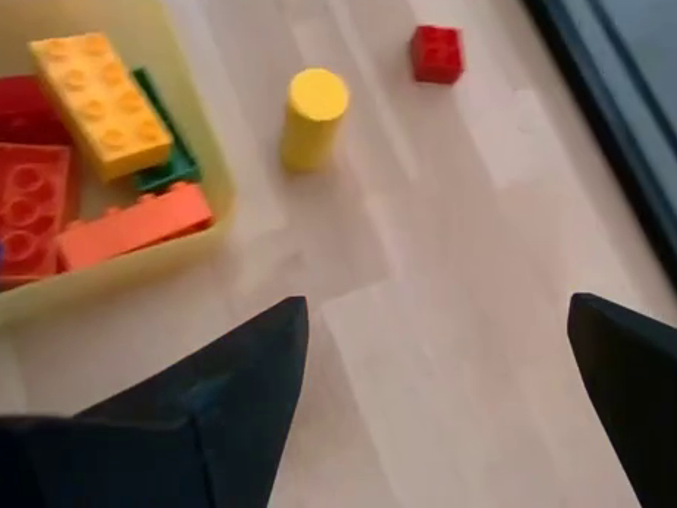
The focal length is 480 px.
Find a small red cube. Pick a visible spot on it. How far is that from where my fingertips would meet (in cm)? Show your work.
Where the fingertips would meet: pixel (435, 325), depth ≈ 10.9 cm
Small red cube: pixel (436, 53), depth ≈ 31.5 cm
Forward = object depth − fingertip depth = 31.5 − 10.9 = 20.6 cm
Right of the fingertips ≈ 2.1 cm
Down from the fingertips ≈ -14.5 cm
Straight-line distance = √(forward² + right² + down²) = √(20.6² + 2.1² + (-14.5)²) = 25.3 cm
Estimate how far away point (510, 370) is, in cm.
28.7
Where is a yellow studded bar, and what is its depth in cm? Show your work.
Pixel: (99, 100)
Edge pixels: (65, 123), (134, 79)
Size in the image = √((134 − 65)² + (123 − 79)²) = 82 px
Physical size ≈ 3.6 cm
Depth = focal length × physical size ÷ size in the image = 480 × 3.6 ÷ 82 = 21.1 cm
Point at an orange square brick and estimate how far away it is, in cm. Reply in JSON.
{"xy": [22, 209], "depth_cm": 21.4}
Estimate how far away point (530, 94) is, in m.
0.354
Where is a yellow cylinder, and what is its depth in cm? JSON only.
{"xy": [313, 118], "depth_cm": 22.9}
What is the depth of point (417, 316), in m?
0.279
